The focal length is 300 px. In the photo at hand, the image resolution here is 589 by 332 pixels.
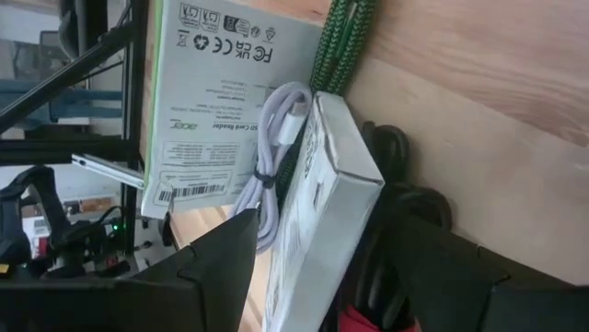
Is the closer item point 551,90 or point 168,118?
point 551,90

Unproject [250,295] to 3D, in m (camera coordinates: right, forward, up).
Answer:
(-0.037, 0.246, -0.105)

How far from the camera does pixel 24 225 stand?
0.630 meters

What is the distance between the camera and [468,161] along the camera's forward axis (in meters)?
0.108

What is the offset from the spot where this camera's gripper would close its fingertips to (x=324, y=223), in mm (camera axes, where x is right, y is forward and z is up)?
(-3, -27, 3)

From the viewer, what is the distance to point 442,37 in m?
0.113

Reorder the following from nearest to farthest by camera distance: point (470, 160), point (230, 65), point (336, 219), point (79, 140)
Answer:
point (336, 219), point (470, 160), point (230, 65), point (79, 140)

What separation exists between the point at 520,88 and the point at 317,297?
0.302 feet

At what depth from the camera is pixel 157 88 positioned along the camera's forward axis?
123 millimetres

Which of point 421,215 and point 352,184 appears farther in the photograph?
point 421,215

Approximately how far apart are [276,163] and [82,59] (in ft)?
1.562

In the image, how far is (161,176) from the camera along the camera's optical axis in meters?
0.152

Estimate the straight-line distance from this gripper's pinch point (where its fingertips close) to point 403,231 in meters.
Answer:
0.028

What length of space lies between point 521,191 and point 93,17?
95.9 centimetres

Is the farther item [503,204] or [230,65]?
[230,65]

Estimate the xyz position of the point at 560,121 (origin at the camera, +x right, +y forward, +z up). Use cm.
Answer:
(7.8, 8.8, 1.4)

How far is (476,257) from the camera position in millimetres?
69

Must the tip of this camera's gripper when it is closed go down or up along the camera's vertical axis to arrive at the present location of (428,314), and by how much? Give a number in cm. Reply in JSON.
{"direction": "down", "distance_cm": 2.1}

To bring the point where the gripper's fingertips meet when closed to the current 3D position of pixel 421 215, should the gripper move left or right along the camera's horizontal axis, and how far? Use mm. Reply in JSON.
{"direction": "right", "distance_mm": 36}

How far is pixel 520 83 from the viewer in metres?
0.095

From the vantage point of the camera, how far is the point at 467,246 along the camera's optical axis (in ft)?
0.248

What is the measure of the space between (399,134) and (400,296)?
63mm

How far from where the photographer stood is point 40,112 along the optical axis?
0.488 meters

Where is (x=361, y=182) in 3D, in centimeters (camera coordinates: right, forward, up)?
(1.7, 7.6, -0.4)

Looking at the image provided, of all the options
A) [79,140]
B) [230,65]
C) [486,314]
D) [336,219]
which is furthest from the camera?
[79,140]

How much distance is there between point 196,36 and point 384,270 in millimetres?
113

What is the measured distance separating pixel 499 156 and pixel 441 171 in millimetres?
21
